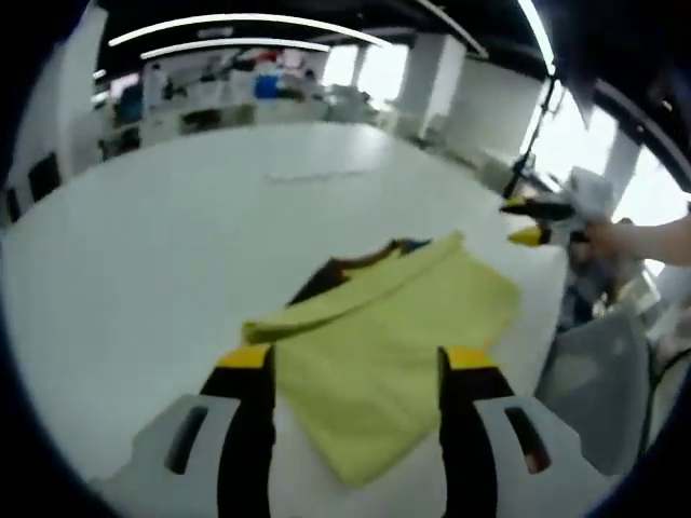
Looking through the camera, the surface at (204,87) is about 134.5 centimetres away.
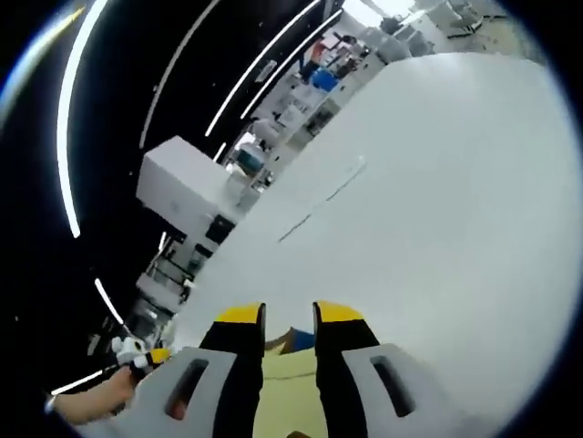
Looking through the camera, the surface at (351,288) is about 21.8 centimetres away.
